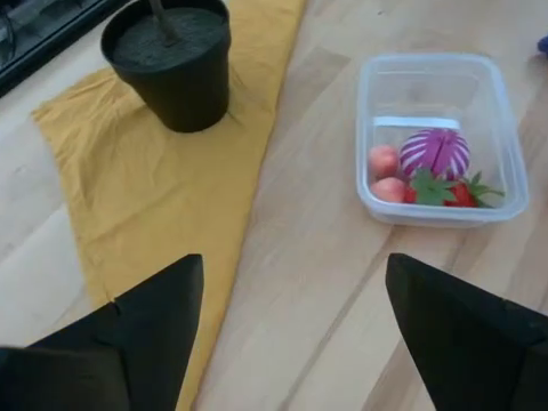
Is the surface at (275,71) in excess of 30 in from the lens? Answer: No
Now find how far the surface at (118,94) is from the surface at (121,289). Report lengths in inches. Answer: Roughly 9.6 in in a straight line.
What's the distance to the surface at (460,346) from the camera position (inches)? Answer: The depth is 2.9 in.
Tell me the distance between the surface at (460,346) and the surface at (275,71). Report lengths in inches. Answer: The distance is about 15.3 in.
